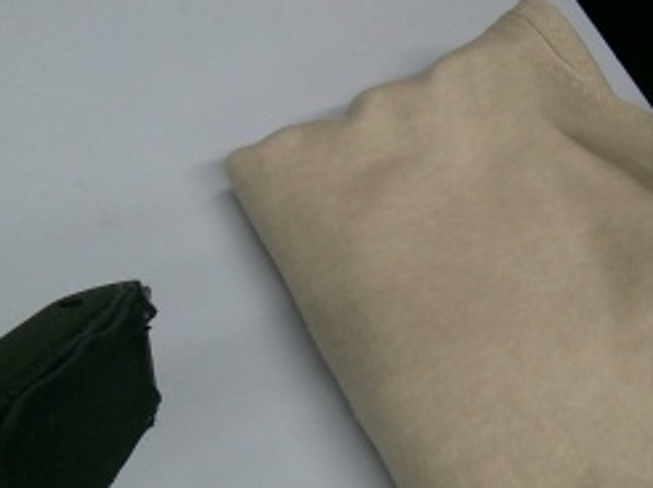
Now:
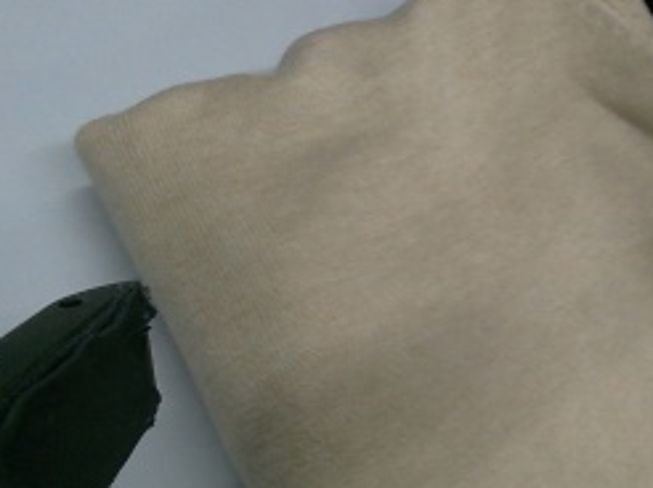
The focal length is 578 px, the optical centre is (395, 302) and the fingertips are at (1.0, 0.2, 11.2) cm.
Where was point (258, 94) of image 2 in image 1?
[336, 132]
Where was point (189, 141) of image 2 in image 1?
[296, 163]
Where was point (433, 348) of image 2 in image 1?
[445, 290]
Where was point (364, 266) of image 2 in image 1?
[404, 239]
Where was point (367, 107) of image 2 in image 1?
[404, 140]
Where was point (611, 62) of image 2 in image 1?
[570, 105]
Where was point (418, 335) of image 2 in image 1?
[435, 281]
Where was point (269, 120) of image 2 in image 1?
[343, 149]
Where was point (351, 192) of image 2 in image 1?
[395, 194]
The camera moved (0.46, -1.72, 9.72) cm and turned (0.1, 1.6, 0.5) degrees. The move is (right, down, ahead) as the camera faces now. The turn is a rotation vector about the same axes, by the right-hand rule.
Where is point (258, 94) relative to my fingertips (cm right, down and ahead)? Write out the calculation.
Match in image 1: (336, 132)
Lens distortion: small
Corrected for the turn = (336, 132) rotated by (-0.1, -1.6, -0.5) degrees = (318, 133)
Parallax in x = 318 - 258 = 60 px
Pixels from centre = 318 - 395 = -77 px
Depth = (focal length × move right - pixels from centre × move ahead) / parallax = (578 × 0.46 - (-77) × 9.72) / 60 = (265.88 - (-748.44)) / 60 = 1014.32 / 60 = 16.9 cm
Right of the camera = (x - centre x) × depth / focal length = (258 - 395) × 16.9 / 578 = -4.0 cm
Down from the camera = (y - centre y) × depth / focal length = (94 - 302) × 16.9 / 578 = -6.1 cm
Offset = (right, down, depth) - fingertips = (-4.0, -6.1, 16.9) - (1.0, 0.2, 11.2) = (-5.0, -6.3, 5.7) cm
Would closing now pinch that exact spot? no
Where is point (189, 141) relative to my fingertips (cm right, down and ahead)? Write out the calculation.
Match in image 1: (296, 163)
Lens distortion: small
Corrected for the turn = (296, 163) rotated by (-0.1, -1.6, -0.5) degrees = (278, 164)
Parallax in x = 278 - 189 = 89 px
Pixels from centre = 278 - 395 = -117 px
Depth = (focal length × move right - pixels from centre × move ahead) / parallax = (578 × 0.46 - (-117) × 9.72) / 89 = (265.88 - (-1137.24)) / 89 = 1403.12 / 89 = 15.8 cm
Right of the camera = (x - centre x) × depth / focal length = (189 - 395) × 15.8 / 578 = -5.6 cm
Down from the camera = (y - centre y) × depth / focal length = (141 - 302) × 15.8 / 578 = -4.4 cm
Offset = (right, down, depth) - fingertips = (-5.6, -4.4, 15.8) - (1.0, 0.2, 11.2) = (-6.6, -4.6, 4.6) cm
Would closing now pinch that exact spot? no
